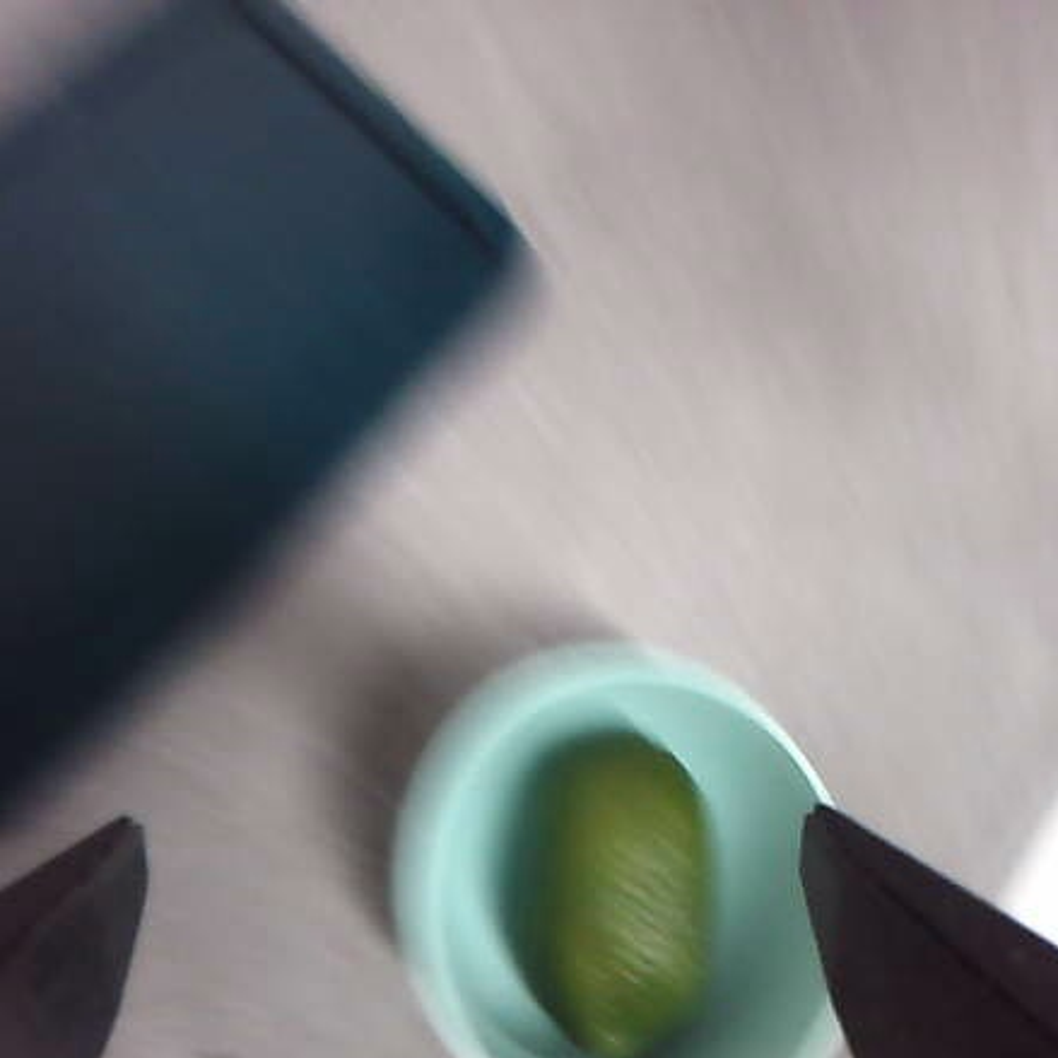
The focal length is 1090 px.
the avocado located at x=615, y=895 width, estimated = 4.7 centimetres
